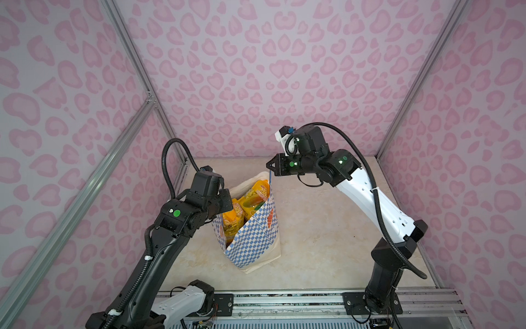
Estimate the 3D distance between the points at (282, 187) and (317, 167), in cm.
61.6
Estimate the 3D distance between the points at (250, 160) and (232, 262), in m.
0.665
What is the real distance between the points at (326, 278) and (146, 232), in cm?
68.1
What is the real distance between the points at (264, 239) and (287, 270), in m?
0.195
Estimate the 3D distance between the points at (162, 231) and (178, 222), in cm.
3.6
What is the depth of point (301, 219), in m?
0.973
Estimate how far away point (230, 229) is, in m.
0.704
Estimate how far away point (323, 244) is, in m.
0.905
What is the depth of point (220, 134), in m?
1.129
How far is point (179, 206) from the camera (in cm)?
44.1
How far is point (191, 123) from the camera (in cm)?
107.2
